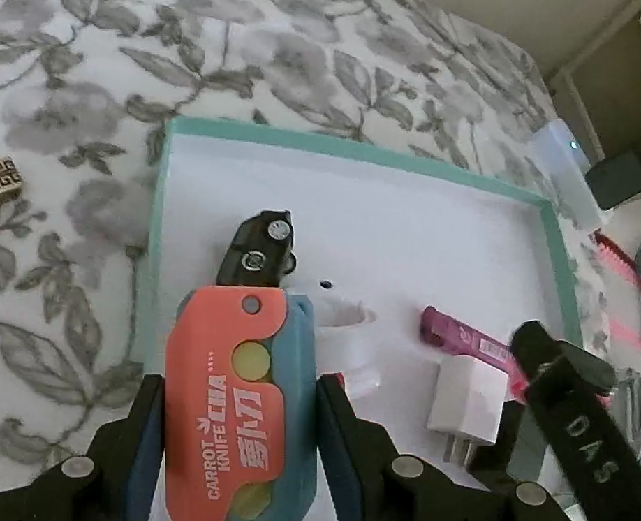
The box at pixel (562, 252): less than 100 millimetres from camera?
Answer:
nope
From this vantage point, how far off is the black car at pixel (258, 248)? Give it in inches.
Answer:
7.7 inches
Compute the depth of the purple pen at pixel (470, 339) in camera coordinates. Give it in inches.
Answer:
9.8 inches
